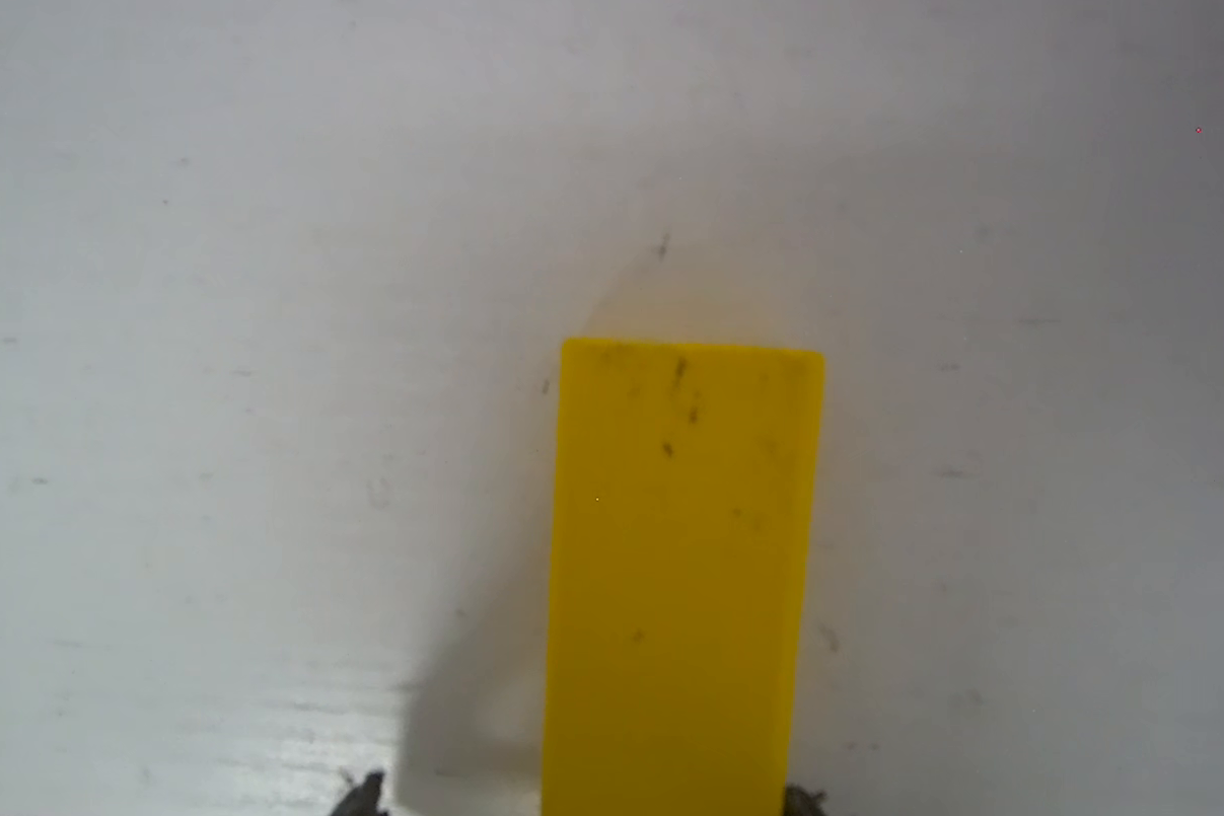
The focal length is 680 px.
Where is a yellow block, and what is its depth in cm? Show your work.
Pixel: (690, 426)
Opposite edges: (547, 693), (791, 705)
Size in the image = sqrt((791 - 547)^2 + (705 - 693)^2) = 244 px
Real size: about 3.0 cm
Depth = focal length * real size / size in the image = 680 * 3.0 / 244 = 8.4 cm
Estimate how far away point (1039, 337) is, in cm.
8.8
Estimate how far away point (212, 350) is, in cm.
9.6
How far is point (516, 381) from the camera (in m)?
0.094
